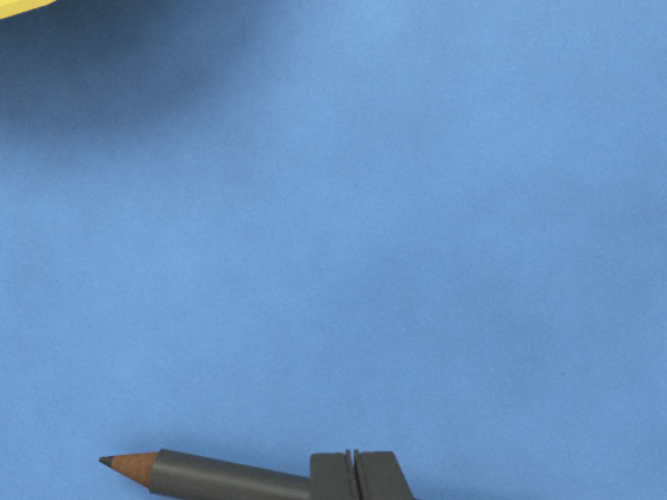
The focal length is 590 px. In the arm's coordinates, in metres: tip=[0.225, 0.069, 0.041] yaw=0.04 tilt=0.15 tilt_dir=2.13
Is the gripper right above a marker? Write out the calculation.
Marker: pixel (293, 499)
Going straight down, the gripper lands at: (347, 379)
Error right in the image ~ -0.016 m
Error up in the image ~ -0.032 m
Image right, in the arm's axes = (cos(yaw), sin(yaw)) = (cos(0.04), sin(0.04)) = (0.999, 0.040)
Image up, in the arm's axes = (-sin(yaw), cos(yaw)) = (-0.040, 0.999)
Move = error right * image right + error up * image up = -0.016 * (0.999, 0.040) + (-0.032) * (-0.040, 0.999) = (-0.015, -0.033) m
New position = tip + move = (0.225, 0.069) + (-0.015, -0.033) = (0.210, 0.036) m
Distance to move = sqrt((-0.015)**2 + (-0.033)**2) = 0.036 m
Lined up (within 0.02 m)? 0.036 >= 0.02, so no
